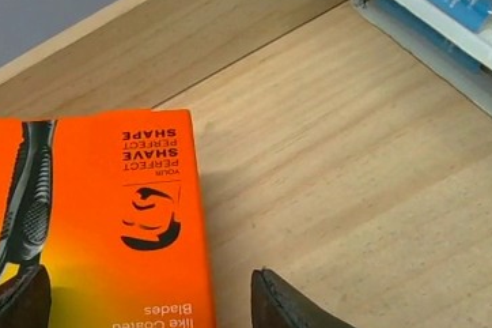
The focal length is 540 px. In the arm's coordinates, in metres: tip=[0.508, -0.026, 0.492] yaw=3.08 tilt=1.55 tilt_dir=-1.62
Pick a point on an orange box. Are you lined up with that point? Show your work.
Orange box: pixel (89, 198)
Going straight down, the gripper lands at: (158, 285)
Gap right in the image ≈ -0.024 m
Gap up in the image ≈ 0.035 m
Image right, in the arm's axes = (cos(yaw), sin(yaw)) = (cos(3.08), sin(3.08)) = (-0.998, 0.062)
Image up, in the arm's axes = (-sin(yaw), cos(yaw)) = (-0.062, -0.998)
Move = gap right × image right + gap up × image up = -0.024 × (-0.998, 0.062) + 0.035 × (-0.062, -0.998) = (0.022, -0.036) m
New position = tip + move = (0.508, -0.026) + (0.022, -0.036) = (0.530, -0.062) m
Distance to move = √(0.022² + (-0.036)²) = 0.042 m
Lined up (within 0.02 m)? 0.042 ≥ 0.02, so no
